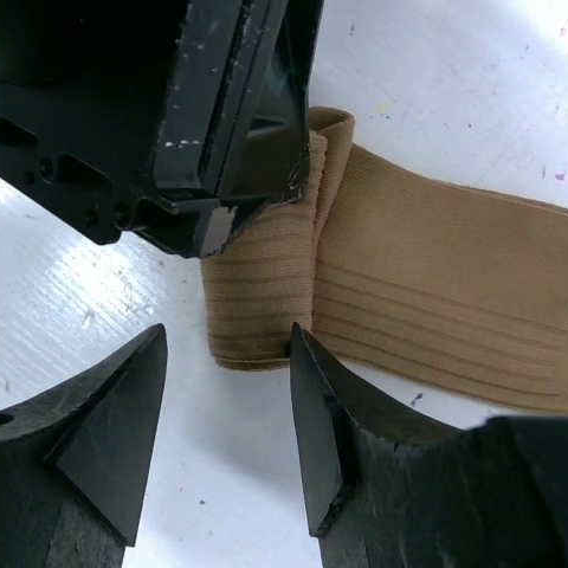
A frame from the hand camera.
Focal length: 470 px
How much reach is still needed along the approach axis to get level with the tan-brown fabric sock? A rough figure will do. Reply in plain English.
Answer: Roughly 3 cm.
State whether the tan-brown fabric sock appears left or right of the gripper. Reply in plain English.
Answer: Should be right.
